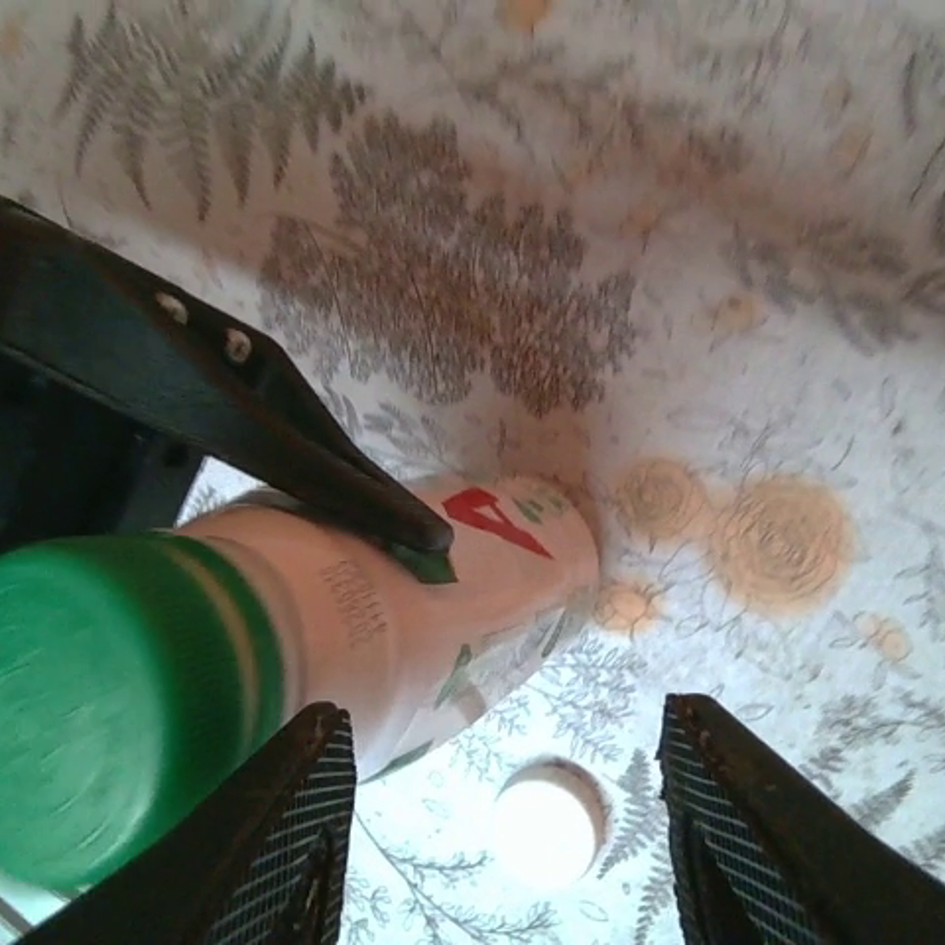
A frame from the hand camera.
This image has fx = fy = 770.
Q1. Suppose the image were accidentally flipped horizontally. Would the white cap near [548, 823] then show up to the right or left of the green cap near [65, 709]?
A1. left

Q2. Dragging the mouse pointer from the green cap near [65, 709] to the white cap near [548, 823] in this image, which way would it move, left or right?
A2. right

